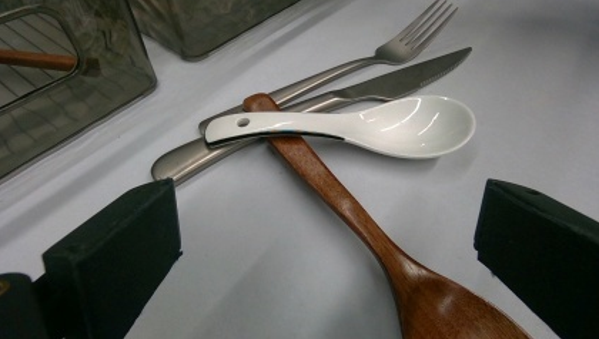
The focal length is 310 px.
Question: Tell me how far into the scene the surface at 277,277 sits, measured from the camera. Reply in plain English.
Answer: The distance between the lens and the surface at 277,277 is 0.125 meters.

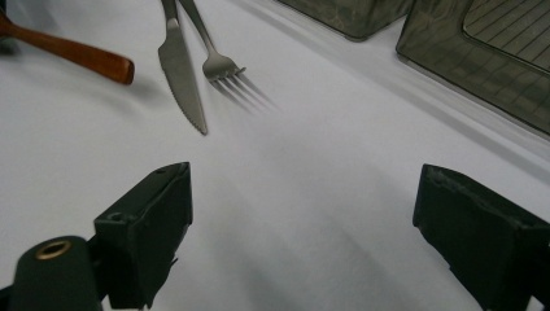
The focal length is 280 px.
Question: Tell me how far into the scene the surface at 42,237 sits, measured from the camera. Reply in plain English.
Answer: The distance between the lens and the surface at 42,237 is 0.130 meters.

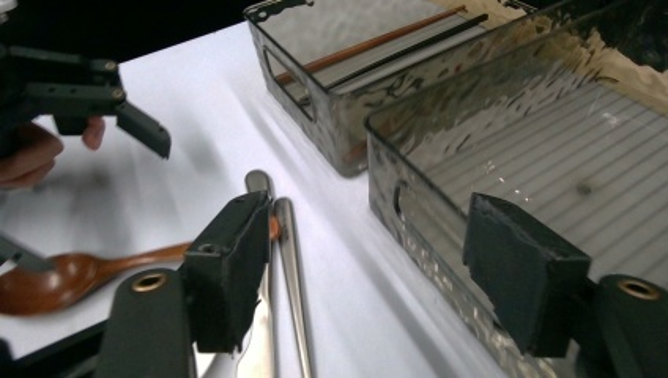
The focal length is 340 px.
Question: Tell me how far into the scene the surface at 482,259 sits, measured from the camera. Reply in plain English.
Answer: The distance between the lens and the surface at 482,259 is 0.091 meters.

